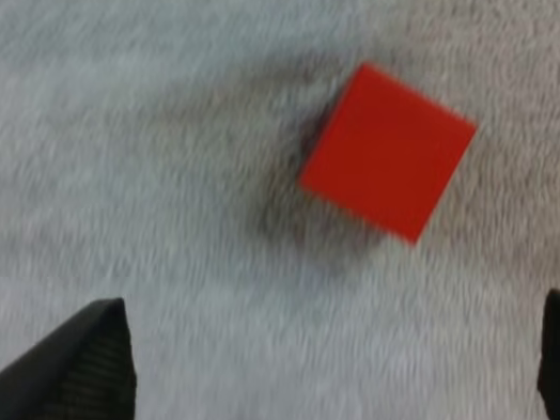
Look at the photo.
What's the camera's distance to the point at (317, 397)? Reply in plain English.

In this image, the depth of the point at (317, 397) is roughly 23.1 cm.

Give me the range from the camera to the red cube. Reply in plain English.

The red cube sits 18.9 cm from the camera.

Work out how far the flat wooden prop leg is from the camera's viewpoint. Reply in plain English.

This photo doesn't show any flat wooden prop leg.

